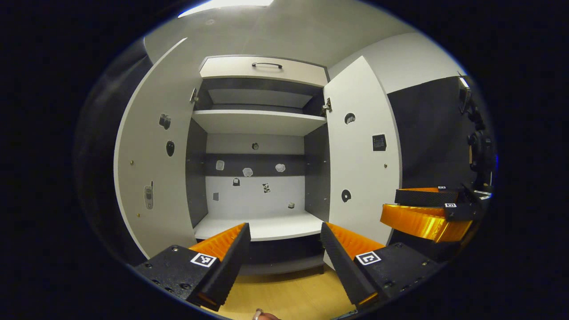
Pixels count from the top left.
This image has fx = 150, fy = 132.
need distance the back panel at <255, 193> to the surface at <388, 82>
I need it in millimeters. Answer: about 1590 mm
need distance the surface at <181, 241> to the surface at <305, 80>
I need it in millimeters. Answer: about 709 mm
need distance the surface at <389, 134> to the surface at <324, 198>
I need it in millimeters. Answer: about 372 mm
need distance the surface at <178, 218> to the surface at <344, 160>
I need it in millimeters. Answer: about 492 mm
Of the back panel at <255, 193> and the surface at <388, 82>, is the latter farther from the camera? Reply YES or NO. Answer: YES
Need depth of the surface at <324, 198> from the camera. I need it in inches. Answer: about 20.5 in
